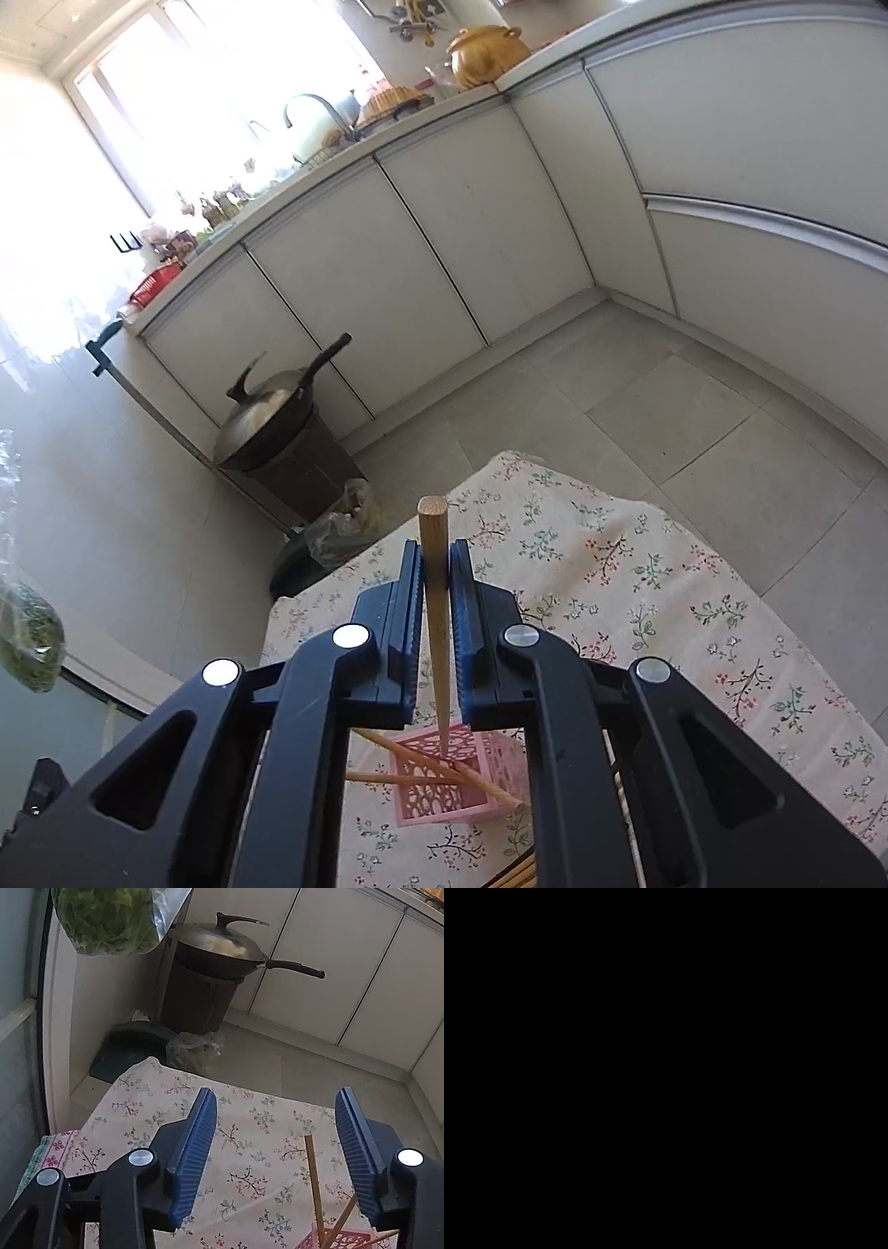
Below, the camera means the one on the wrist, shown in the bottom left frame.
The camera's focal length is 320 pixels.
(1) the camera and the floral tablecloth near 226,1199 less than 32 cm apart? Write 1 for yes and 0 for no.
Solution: 0
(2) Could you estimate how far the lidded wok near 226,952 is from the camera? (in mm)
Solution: 859
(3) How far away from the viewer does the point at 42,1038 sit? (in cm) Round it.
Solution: 34
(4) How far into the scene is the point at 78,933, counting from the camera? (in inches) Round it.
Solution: 7
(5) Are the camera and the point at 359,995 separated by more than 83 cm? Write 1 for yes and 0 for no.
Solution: 1
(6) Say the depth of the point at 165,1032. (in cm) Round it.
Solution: 96
